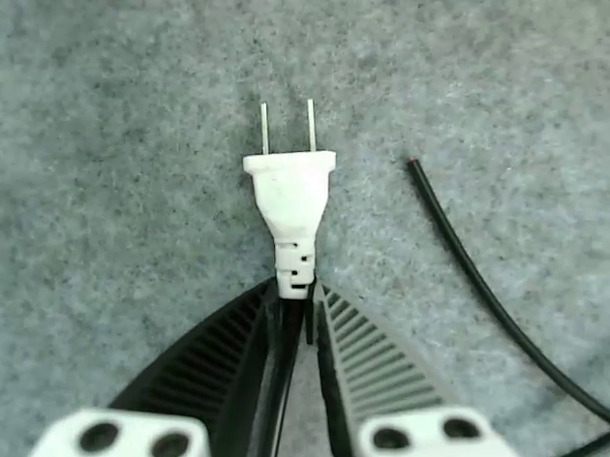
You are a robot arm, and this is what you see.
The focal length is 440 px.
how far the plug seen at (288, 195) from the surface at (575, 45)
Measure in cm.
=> 8.7 cm
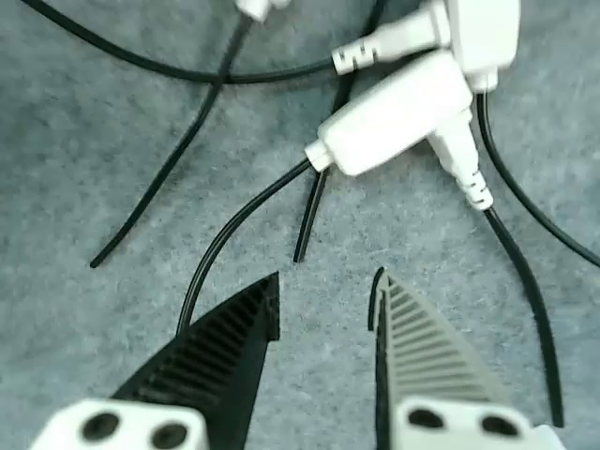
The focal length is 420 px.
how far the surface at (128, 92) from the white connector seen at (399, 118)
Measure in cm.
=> 10.5 cm
